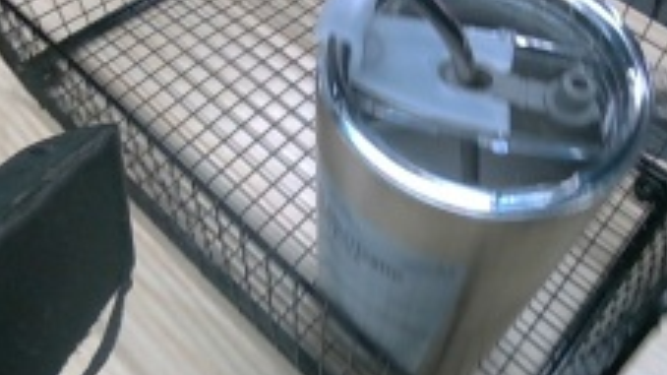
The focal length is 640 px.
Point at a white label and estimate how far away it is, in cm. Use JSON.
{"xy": [394, 287], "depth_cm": 18.2}
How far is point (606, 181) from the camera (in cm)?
14.8
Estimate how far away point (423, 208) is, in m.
0.147
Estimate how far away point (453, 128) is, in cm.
15.6
